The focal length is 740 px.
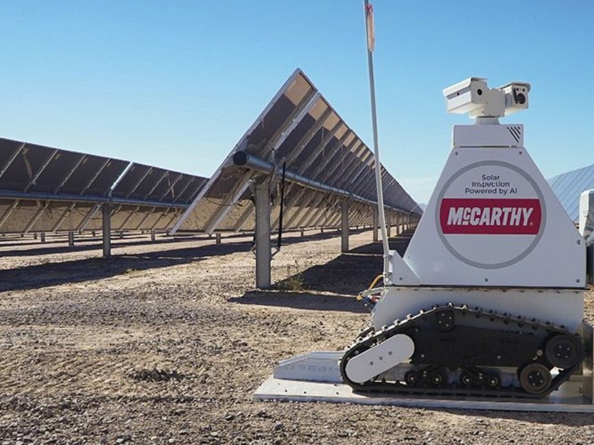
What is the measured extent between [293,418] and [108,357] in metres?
3.35

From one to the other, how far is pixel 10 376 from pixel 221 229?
13242 mm

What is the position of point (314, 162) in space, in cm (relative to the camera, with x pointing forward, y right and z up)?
(2153, 50, 174)

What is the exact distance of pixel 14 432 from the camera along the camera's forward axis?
17.1 feet

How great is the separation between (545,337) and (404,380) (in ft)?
3.99

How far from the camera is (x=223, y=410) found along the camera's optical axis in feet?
19.2

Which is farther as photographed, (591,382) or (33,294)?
(33,294)

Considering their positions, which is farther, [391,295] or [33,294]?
[33,294]

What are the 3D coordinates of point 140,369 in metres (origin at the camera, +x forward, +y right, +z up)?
(7.39, -1.56, -1.48)

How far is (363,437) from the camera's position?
511 centimetres

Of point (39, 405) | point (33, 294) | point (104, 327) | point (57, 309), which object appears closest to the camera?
point (39, 405)

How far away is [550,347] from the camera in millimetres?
5941

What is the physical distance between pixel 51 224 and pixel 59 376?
20.9 meters

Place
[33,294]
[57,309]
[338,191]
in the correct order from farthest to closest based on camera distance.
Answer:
[338,191] > [33,294] > [57,309]

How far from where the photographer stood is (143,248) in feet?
131

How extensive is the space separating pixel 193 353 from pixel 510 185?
4.13m

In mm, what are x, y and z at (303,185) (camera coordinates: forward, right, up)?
(20548, 180, 1024)

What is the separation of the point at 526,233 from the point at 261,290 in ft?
33.7

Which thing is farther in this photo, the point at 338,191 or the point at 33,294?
the point at 338,191

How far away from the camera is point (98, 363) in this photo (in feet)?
25.8

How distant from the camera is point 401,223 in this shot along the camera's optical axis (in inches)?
2654

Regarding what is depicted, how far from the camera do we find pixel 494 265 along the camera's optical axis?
622 cm

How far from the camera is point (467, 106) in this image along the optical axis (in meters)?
6.48
